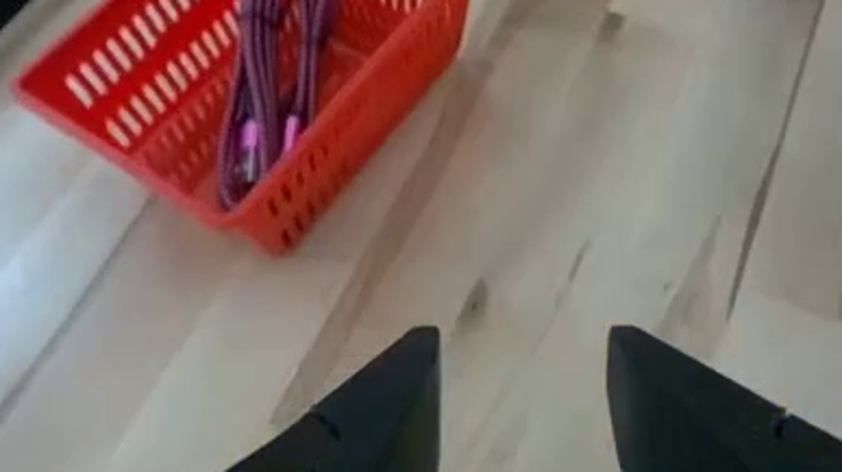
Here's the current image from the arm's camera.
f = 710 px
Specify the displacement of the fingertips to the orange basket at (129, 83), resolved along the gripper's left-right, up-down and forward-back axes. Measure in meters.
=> left: 0.144 meters, then up: 0.015 meters, then forward: 0.188 meters
